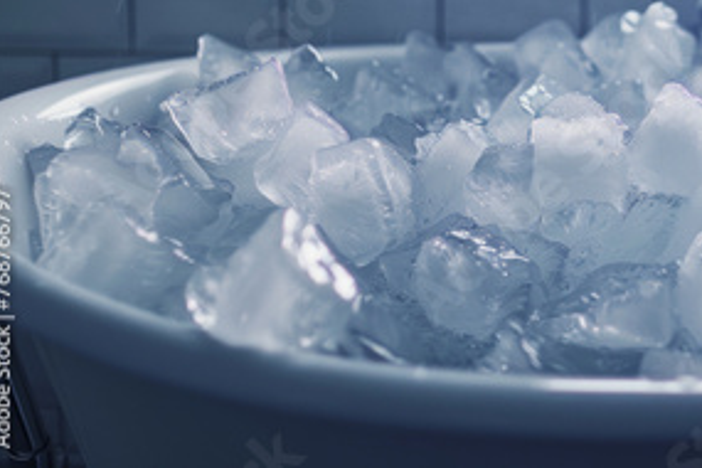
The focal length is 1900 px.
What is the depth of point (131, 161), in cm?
129.1
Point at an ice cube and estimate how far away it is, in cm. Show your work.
Pixel: (277, 289)
Endpoints: (188, 304), (353, 279)
Size in pixels = √((353 - 188)² + (304 - 279)²) = 167 px
Actual size ≈ 9.8 cm
Depth = focal length × actual size / size in pixels = 1900 × 9.8 / 167 = 111.5 cm
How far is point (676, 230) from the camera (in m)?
1.29
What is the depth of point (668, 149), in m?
1.32
